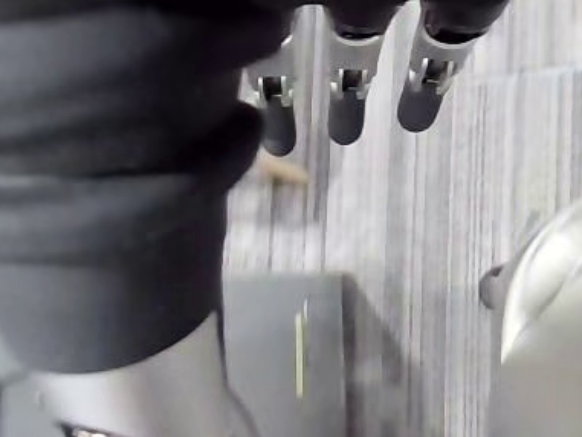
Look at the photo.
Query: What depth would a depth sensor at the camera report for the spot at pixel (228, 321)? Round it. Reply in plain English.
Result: The spot at pixel (228, 321) lies at roughly 19in from the camera.
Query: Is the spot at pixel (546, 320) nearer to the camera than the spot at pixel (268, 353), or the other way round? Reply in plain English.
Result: Of the spot at pixel (546, 320) and the spot at pixel (268, 353), the one nearer the lens is the spot at pixel (546, 320).
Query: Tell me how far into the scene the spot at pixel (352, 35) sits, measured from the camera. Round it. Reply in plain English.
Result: The camera is separated from the spot at pixel (352, 35) by 5in.
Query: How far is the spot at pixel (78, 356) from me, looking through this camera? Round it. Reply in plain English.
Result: The range from the camera to the spot at pixel (78, 356) is 3in.
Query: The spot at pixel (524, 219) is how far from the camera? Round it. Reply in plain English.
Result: The distance from the camera to the spot at pixel (524, 219) is 22in.
